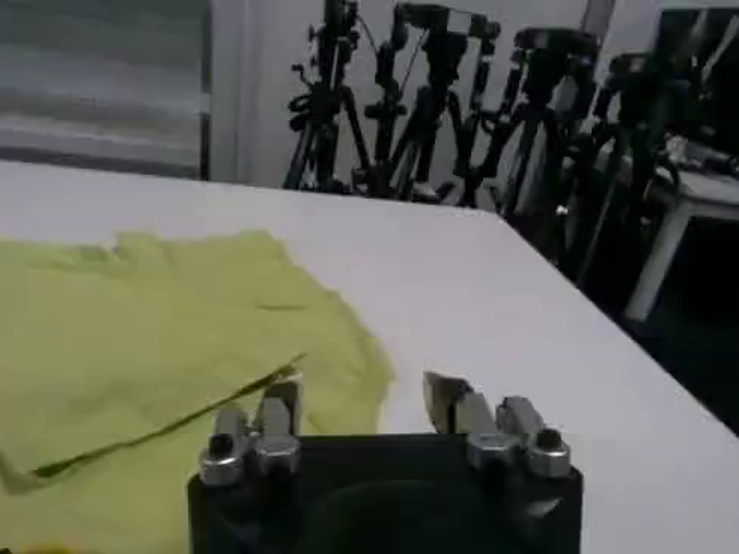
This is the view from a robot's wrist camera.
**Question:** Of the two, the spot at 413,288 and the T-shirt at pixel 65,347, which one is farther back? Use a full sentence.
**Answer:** Ranking the spot at 413,288 and the T-shirt at pixel 65,347 by depth, the farther comes out as the spot at 413,288.

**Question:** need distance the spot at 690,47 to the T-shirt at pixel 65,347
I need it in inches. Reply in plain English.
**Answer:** Straight-line distance, the spot at 690,47 to the T-shirt at pixel 65,347: 68.1 in.

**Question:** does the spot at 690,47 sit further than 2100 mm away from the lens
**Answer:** nope

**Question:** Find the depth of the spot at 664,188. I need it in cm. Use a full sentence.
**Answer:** The estimated depth of the spot at 664,188 from the camera is 130.3 cm.

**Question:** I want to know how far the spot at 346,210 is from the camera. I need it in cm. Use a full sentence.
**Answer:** The spot at 346,210 is at a depth of 65.0 cm.

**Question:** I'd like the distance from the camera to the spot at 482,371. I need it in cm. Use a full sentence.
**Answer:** In this image, the depth of the spot at 482,371 is roughly 36.3 cm.

